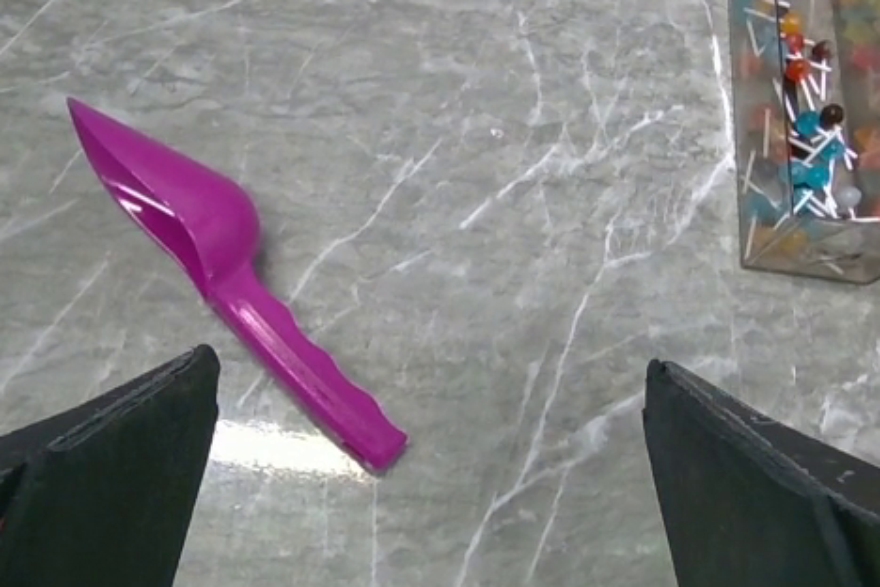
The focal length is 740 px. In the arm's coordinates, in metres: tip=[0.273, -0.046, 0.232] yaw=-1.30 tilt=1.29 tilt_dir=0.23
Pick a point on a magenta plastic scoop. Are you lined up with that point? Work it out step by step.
Magenta plastic scoop: pixel (192, 209)
Going straight down, the gripper lands at: (371, 503)
Offset right in the picture ≈ -0.092 m
Offset up in the picture ≈ 0.119 m
Picture right, in the arm's axes = (cos(yaw), sin(yaw)) = (cos(-1.30), sin(-1.30)) = (0.267, -0.964)
Picture up, in the arm's axes = (-sin(yaw), cos(yaw)) = (0.964, 0.267)
Move = offset right × picture right + offset up × picture up = -0.092 × (0.267, -0.964) + 0.119 × (0.964, 0.267) = (0.090, 0.120) m
Goal = tip + move = (0.273, -0.046) + (0.090, 0.120) = (0.363, 0.074) m
Length of the move = √(0.090² + 0.120²) = 0.150 m
Lined up (within 0.02 m)? 0.150 ≥ 0.02, so no
